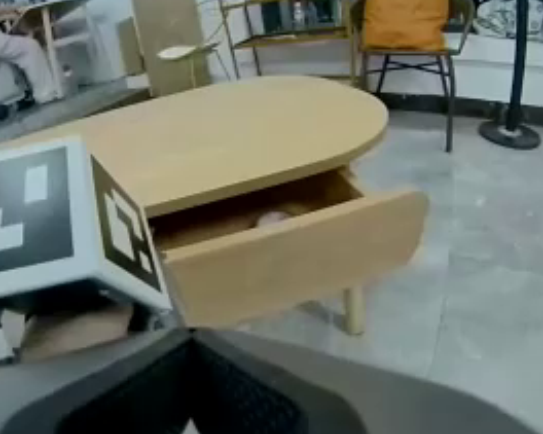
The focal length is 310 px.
(1) Is the drawer located at (301, 247) more than 2 ft from where the picture was taken?
1) Yes 2) No
Solution: 2) No
(2) How much distance separates the camera from the spot at pixel (418, 54)?
1) 3.7 ft 2) 5.6 ft
Solution: 1) 3.7 ft
(3) Determine the distance from the spot at pixel (301, 192) to the drawer located at (301, 247).
1) 0.6 ft 2) 1.0 ft
Solution: 1) 0.6 ft
(4) Quick one: the spot at pixel (307, 56) or the spot at pixel (301, 192), which is farther out from the camera?
1) the spot at pixel (301, 192) 2) the spot at pixel (307, 56)
Solution: 2) the spot at pixel (307, 56)
